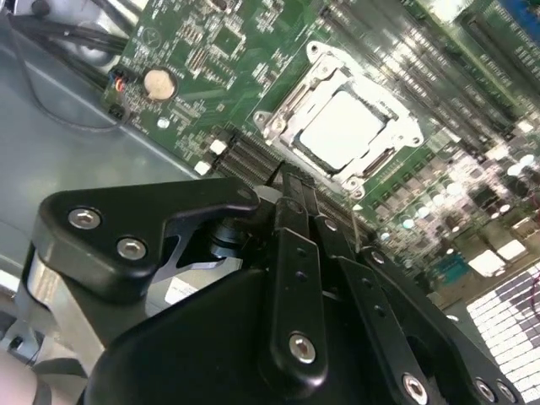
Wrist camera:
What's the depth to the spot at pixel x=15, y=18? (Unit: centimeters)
about 21.0 cm
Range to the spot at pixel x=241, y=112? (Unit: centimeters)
about 23.5 cm
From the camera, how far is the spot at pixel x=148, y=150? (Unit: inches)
about 9.7 in
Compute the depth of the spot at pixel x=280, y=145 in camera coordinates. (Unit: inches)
about 9.5 in
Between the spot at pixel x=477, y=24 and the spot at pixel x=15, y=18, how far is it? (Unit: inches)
about 11.2 in
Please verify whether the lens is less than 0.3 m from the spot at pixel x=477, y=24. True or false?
true
